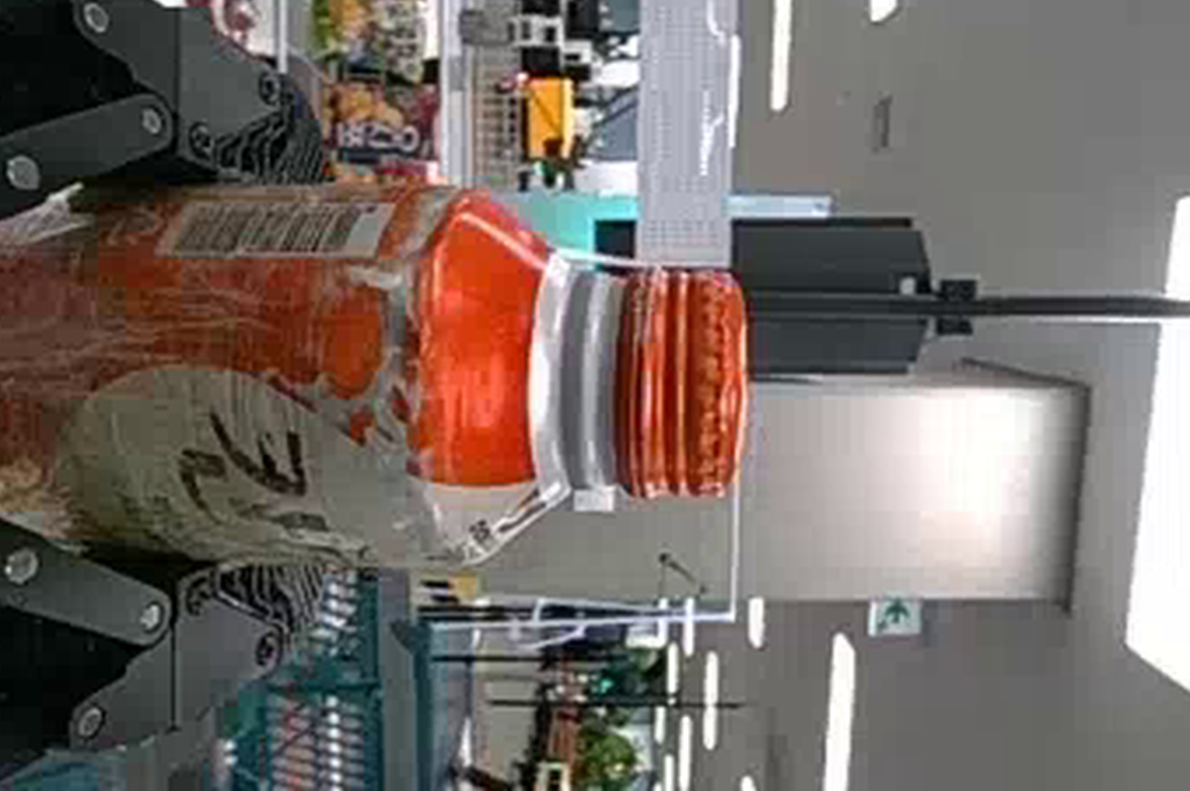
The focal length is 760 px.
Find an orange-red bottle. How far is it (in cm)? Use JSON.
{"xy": [313, 376], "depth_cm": 11.4}
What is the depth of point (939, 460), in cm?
237.7
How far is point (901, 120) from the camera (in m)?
3.955
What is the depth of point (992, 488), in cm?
239.0
